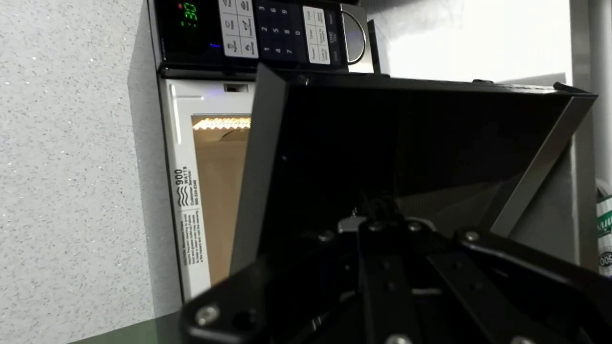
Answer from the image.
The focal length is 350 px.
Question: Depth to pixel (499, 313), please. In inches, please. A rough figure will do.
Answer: 3

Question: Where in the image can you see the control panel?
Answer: (287, 38)

